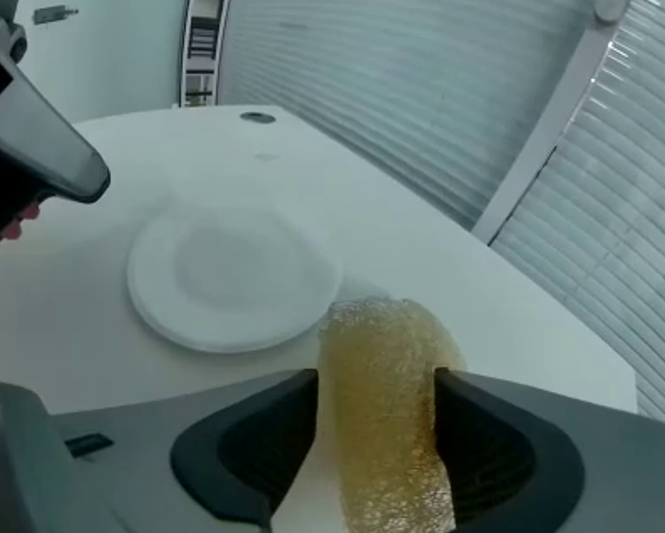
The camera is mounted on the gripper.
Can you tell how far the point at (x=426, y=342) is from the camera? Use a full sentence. The estimated depth of the point at (x=426, y=342) from the camera is 0.101 metres.
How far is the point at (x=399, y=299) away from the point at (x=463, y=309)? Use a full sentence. Between the point at (x=399, y=299) and the point at (x=463, y=309), the distance is 0.060 metres.
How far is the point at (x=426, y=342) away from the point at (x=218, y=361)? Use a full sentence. The real-world distance between the point at (x=426, y=342) and the point at (x=218, y=361) is approximately 0.117 metres.
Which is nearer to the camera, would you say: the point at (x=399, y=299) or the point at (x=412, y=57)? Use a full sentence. Comparing the point at (x=399, y=299) and the point at (x=412, y=57), the smaller distance from the camera belongs to the point at (x=399, y=299).
